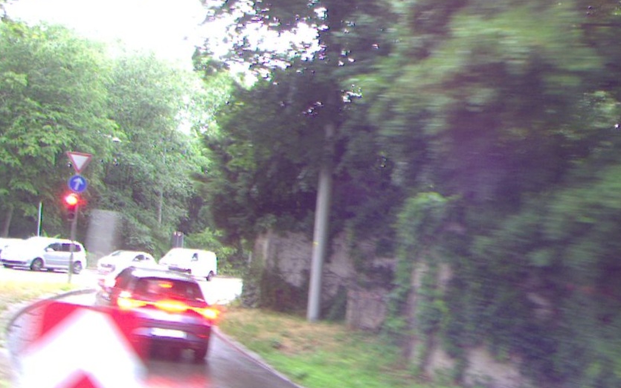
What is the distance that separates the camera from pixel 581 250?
24.0ft

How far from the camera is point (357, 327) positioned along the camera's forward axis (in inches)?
778

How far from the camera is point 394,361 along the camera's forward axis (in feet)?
44.1

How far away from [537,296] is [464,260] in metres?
1.33

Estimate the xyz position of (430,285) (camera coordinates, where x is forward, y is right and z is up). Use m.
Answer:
(12.53, 2.07, -1.49)

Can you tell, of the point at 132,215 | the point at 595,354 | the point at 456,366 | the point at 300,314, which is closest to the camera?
the point at 595,354

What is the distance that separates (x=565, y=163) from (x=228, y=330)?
35.2ft

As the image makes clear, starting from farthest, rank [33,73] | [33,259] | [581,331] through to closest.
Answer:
1. [33,73]
2. [33,259]
3. [581,331]

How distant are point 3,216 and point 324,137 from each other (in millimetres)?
46990

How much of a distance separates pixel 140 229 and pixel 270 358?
53514mm

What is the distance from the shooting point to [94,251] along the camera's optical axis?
66258 mm

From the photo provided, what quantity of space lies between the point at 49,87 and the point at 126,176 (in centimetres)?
2100

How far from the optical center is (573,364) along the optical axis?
9.43 metres

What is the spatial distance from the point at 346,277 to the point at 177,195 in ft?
197

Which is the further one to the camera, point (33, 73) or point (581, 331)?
point (33, 73)

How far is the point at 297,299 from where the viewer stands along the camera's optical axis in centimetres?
2361

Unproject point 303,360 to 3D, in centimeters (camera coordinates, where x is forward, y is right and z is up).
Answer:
(1441, -14, -312)

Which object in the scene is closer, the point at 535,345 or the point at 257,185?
the point at 535,345

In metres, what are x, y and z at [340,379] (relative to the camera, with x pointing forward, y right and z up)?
(12.21, 0.50, -2.98)

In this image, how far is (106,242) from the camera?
64510 mm

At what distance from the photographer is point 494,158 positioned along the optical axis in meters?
9.05

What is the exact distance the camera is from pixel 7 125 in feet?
187
